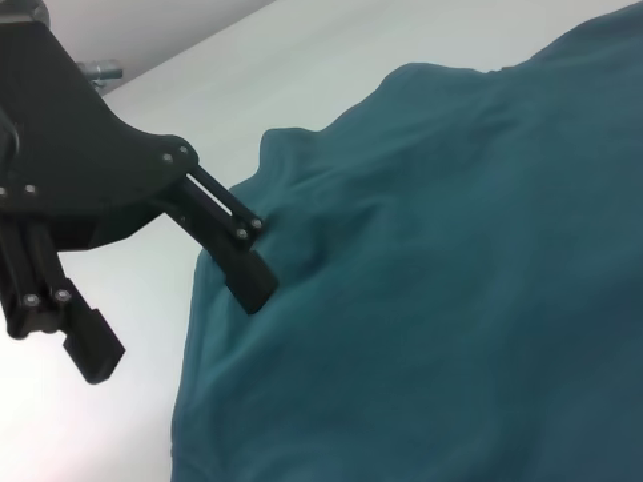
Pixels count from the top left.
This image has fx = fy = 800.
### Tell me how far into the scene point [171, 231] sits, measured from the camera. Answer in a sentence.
The distance between the lens and point [171, 231] is 54.0 cm.

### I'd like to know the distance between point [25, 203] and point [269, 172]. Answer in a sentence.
Going straight from point [25, 203] to point [269, 172] covers 27.3 cm.

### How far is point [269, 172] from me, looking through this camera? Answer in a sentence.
From where the picture was taken, point [269, 172] is about 53.8 cm away.

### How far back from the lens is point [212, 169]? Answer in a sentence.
The estimated depth of point [212, 169] from the camera is 58.3 cm.

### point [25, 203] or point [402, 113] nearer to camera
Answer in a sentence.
Of the two, point [25, 203] and point [402, 113], the one nearest the camera is point [25, 203].

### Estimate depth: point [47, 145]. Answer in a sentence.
Point [47, 145] has a depth from the camera of 29.1 cm.

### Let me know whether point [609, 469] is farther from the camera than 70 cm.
no

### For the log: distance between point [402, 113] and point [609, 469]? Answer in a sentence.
Measured in 3D, the distance from point [402, 113] to point [609, 469] is 29.3 cm.

